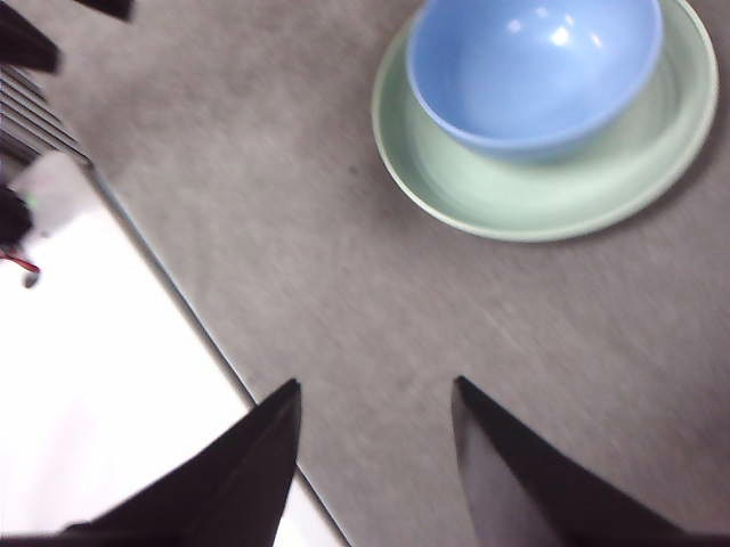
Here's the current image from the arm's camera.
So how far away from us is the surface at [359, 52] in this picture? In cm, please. 39.7
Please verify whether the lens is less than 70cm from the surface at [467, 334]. Yes.
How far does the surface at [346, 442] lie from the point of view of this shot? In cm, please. 30.7
